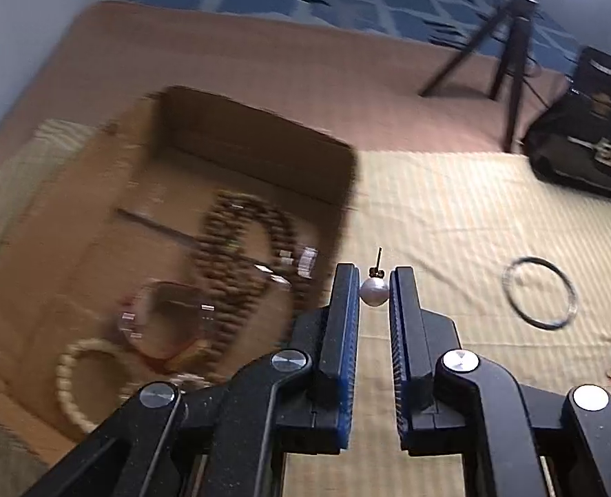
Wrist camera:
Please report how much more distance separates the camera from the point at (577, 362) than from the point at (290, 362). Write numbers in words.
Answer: Nineteen centimetres.
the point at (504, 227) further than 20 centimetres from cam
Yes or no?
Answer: Yes.
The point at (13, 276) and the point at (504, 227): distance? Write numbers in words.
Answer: Thirty-eight centimetres.
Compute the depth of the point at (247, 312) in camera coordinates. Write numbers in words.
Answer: Twenty-six centimetres.
